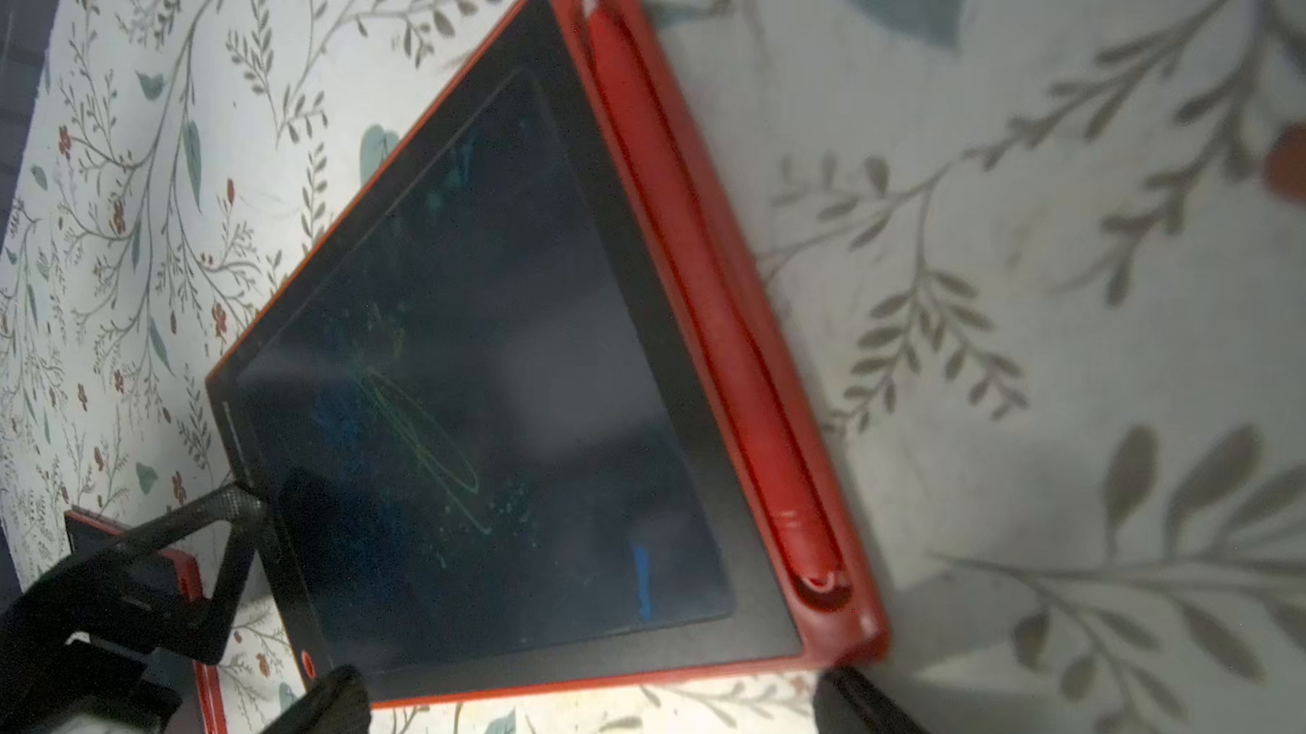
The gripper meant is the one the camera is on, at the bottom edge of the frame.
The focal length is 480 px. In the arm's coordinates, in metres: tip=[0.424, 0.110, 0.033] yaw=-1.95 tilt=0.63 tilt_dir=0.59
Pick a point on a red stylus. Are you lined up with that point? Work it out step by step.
Red stylus: pixel (715, 320)
Where the gripper would land, going straight down: (647, 644)
Offset right in the picture ~ 0.016 m
Offset up in the picture ~ 0.069 m
Picture right, in the arm's axes = (cos(yaw), sin(yaw)) = (cos(-1.95), sin(-1.95)) = (-0.370, -0.929)
Picture up, in the arm's axes = (-sin(yaw), cos(yaw)) = (0.929, -0.370)
Move = offset right * picture right + offset up * picture up = 0.016 * (-0.370, -0.929) + 0.069 * (0.929, -0.370) = (0.058, -0.040) m
Goal = tip + move = (0.424, 0.110) + (0.058, -0.040) = (0.482, 0.070) m
Length of the move = sqrt(0.058**2 + (-0.040)**2) = 0.070 m
Lined up (within 0.02 m)? 0.070 >= 0.02, so no
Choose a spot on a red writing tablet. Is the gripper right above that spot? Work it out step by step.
Red writing tablet: pixel (500, 388)
Where the gripper would land, going straight down: (647, 644)
Offset right in the picture ~ -0.039 m
Offset up in the picture ~ 0.054 m
Picture right, in the arm's axes = (cos(yaw), sin(yaw)) = (cos(-1.95), sin(-1.95)) = (-0.370, -0.929)
Picture up, in the arm's axes = (-sin(yaw), cos(yaw)) = (0.929, -0.370)
Move = offset right * picture right + offset up * picture up = -0.039 * (-0.370, -0.929) + 0.054 * (0.929, -0.370) = (0.065, 0.016) m
Goal = tip + move = (0.424, 0.110) + (0.065, 0.016) = (0.489, 0.126) m
Length of the move = sqrt(0.065**2 + 0.016**2) = 0.067 m
Lined up (within 0.02 m)? 0.067 >= 0.02, so no
